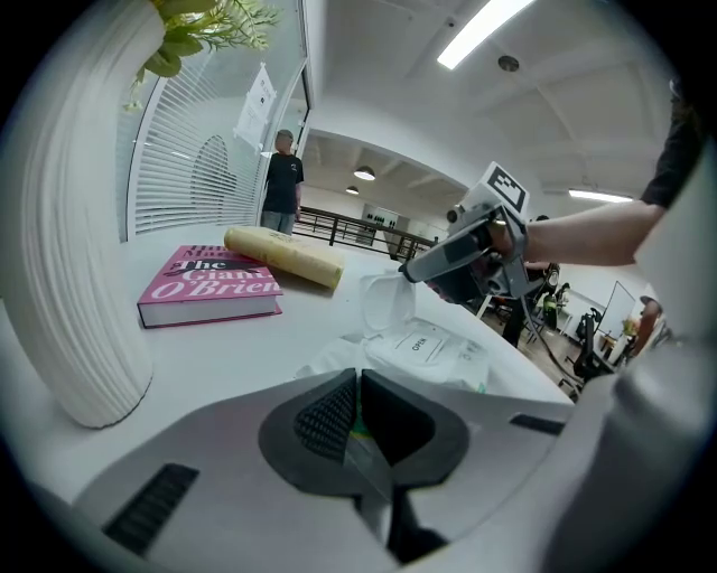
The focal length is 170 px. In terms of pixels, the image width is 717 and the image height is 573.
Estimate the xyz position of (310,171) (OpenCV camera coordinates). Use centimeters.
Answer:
(-109.3, -267.4, 336.3)

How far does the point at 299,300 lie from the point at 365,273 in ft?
0.871

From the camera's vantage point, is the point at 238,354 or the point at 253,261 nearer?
the point at 238,354

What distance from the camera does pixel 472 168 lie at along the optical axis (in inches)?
89.66

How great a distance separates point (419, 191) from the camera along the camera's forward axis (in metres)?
3.564

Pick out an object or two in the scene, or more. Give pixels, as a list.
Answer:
- upright white lid (387, 299)

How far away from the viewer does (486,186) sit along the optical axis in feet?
0.459

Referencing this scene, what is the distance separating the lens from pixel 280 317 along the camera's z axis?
0.200 m

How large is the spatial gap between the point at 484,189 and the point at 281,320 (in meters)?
0.279

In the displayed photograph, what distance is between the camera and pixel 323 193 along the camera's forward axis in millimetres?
3624

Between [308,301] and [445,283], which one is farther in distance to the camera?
[308,301]

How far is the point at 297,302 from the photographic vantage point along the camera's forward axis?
0.242 meters

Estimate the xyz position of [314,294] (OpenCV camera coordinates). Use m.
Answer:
(-0.075, 0.011, 0.281)

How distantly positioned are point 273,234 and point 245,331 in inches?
9.16

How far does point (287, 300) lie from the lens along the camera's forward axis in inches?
9.44

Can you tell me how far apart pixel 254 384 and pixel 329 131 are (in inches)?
114.07

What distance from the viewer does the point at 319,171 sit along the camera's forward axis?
3.389 metres
